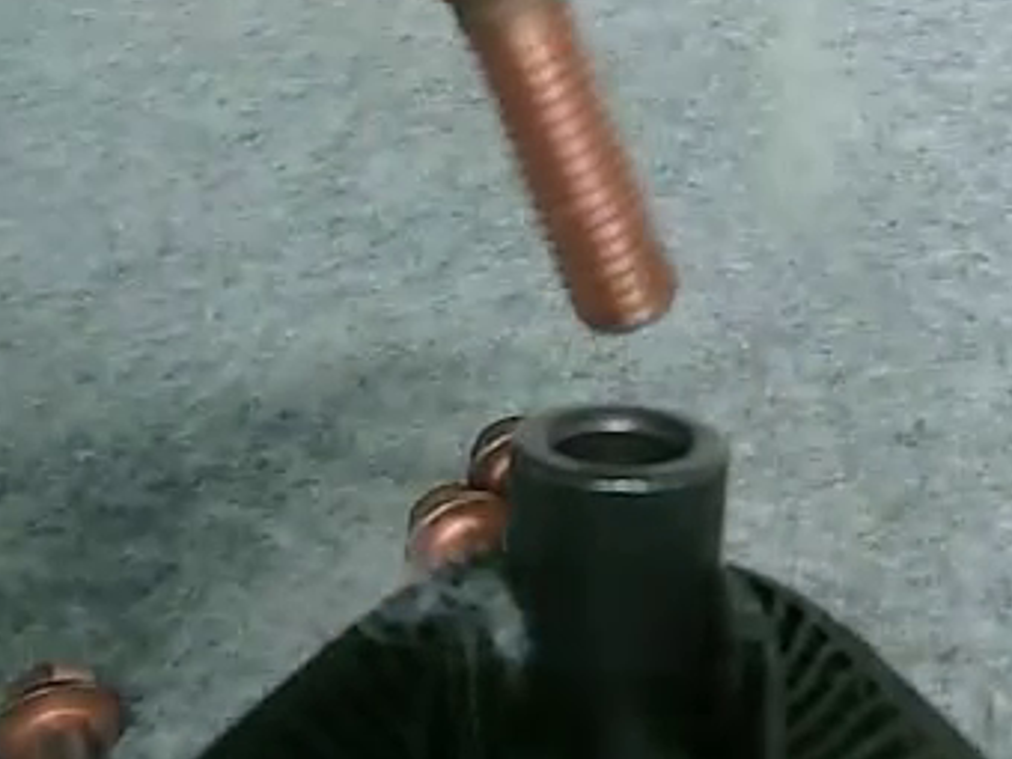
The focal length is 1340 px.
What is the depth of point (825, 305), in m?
0.300
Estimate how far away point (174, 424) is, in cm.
28.6
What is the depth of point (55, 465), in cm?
27.8
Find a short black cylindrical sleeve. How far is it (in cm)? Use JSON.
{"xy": [617, 587], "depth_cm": 10.5}
